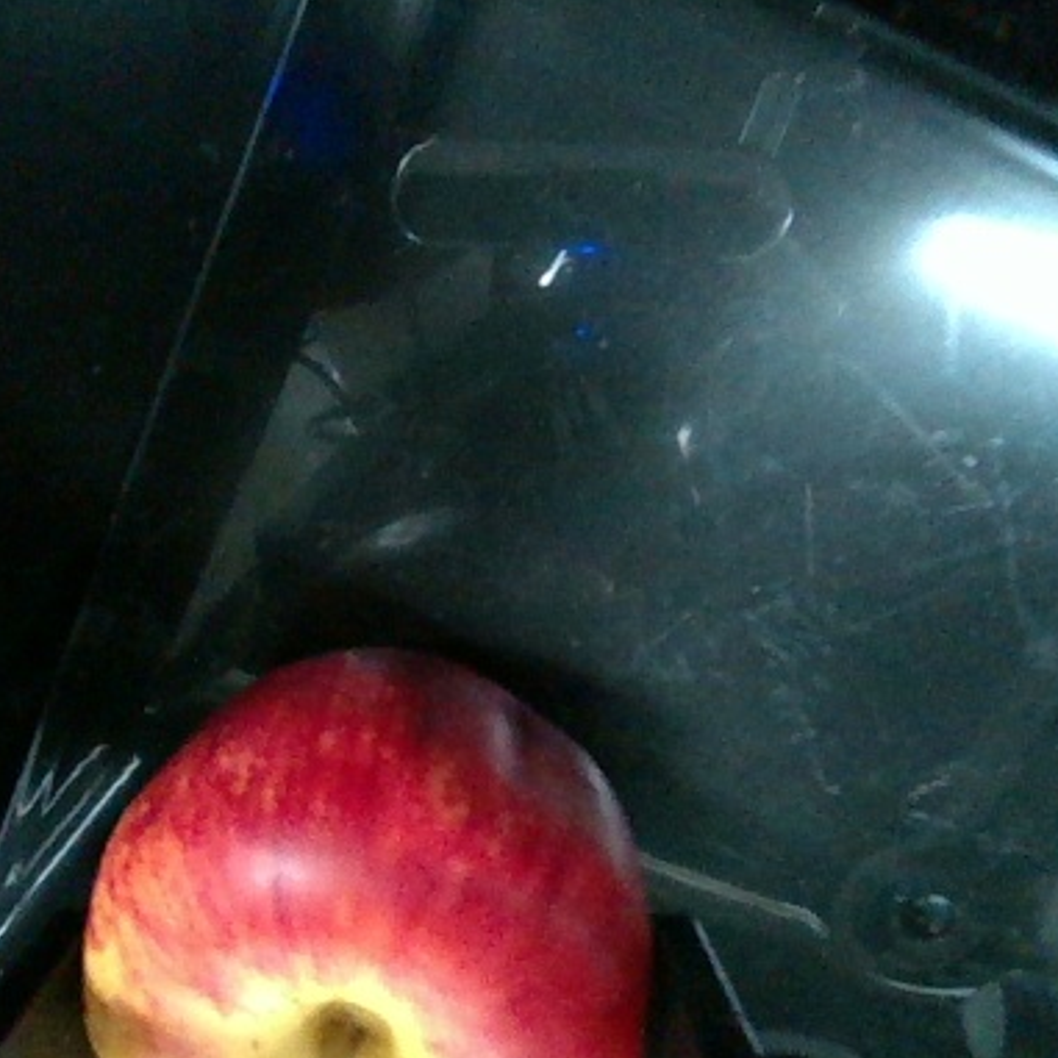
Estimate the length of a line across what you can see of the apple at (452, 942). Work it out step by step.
Actual size ≈ 6.9 cm
Edges: (84, 942), (651, 942)
Apparent size = 651 − 84 = 567 px
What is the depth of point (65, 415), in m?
0.139
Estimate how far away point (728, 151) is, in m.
0.140
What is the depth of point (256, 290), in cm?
15.6
